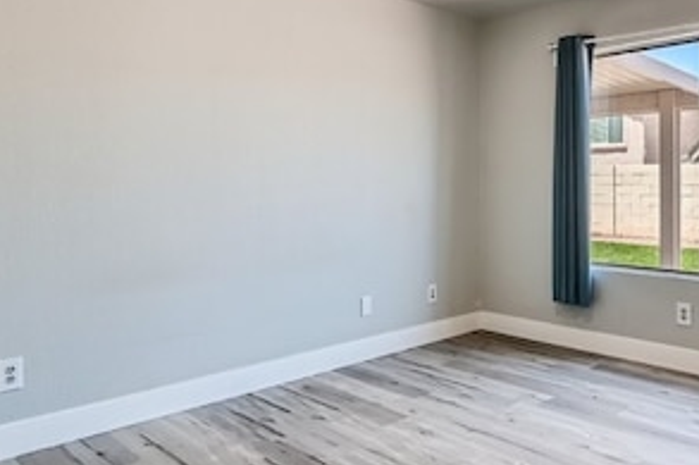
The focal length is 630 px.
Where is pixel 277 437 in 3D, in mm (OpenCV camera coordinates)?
(-288, 922, 3065)

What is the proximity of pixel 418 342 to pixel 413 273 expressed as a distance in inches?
19.3

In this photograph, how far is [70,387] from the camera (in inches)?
126

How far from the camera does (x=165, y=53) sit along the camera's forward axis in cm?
334

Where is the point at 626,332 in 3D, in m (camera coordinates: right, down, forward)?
(1.84, 0.66, 3.95)

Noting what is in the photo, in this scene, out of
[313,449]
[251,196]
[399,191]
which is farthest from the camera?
[399,191]

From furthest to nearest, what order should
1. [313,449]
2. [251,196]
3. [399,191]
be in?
1. [399,191]
2. [251,196]
3. [313,449]

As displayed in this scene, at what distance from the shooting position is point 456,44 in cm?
464

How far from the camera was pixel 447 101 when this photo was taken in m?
4.62

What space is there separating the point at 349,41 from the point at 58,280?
2.13 metres

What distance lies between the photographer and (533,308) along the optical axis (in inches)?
179

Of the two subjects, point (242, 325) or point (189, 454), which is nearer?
point (189, 454)

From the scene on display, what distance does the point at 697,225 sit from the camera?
3.64 meters

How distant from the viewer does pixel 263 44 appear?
3665mm

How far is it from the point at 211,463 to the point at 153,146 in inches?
60.4

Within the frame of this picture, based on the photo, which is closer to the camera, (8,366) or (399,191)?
(8,366)

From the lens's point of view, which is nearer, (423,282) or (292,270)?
(292,270)

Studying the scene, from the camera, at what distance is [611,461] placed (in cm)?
256

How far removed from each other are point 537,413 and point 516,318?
1597 millimetres

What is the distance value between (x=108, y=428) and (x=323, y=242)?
58.0 inches

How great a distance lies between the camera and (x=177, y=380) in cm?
350

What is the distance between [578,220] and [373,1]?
2.03 metres

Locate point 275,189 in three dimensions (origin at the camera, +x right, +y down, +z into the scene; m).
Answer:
(-0.39, -0.26, 3.79)
